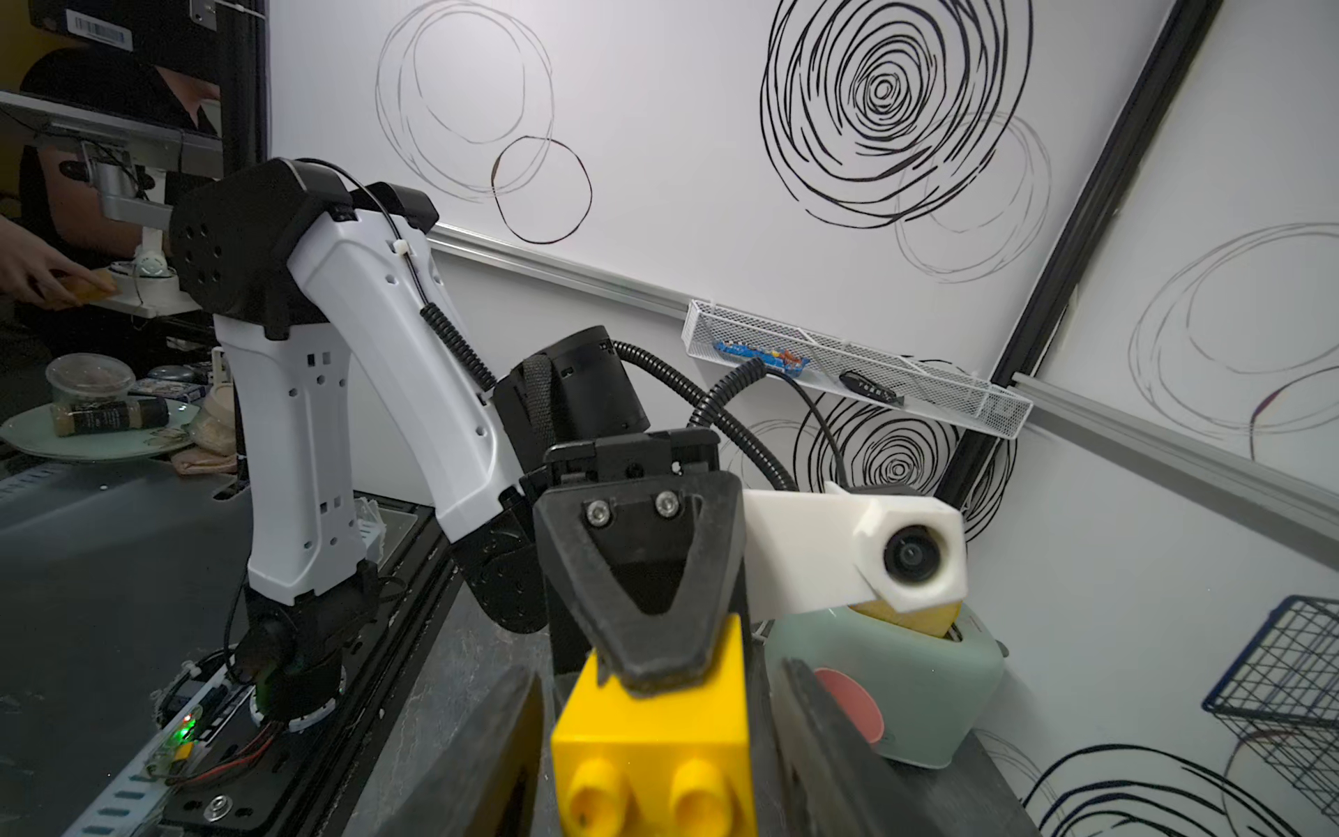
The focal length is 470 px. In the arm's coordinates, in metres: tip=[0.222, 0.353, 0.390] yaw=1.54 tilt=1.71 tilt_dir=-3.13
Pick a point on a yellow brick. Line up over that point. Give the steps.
Yellow brick: at (651, 730)
Where the gripper would land: (659, 683)
Offset right in the image ~ -0.003 m
Offset up in the image ~ -0.019 m
Image right, in the arm's axes = (cos(yaw), sin(yaw)) = (cos(1.54), sin(1.54)) = (0.031, 1.000)
Image up, in the arm's axes = (-sin(yaw), cos(yaw)) = (-1.000, 0.031)
Move = offset right * image right + offset up * image up = -0.003 * (0.031, 1.000) + (-0.019) * (-1.000, 0.031) = (0.019, -0.004) m
Target = tip + move = (0.222, 0.353) + (0.019, -0.004) = (0.241, 0.349) m
Length of the move = sqrt(0.019**2 + (-0.004)**2) = 0.019 m
Lined up to begin with (within 0.02 m)? 0.019 < 0.02, so yes
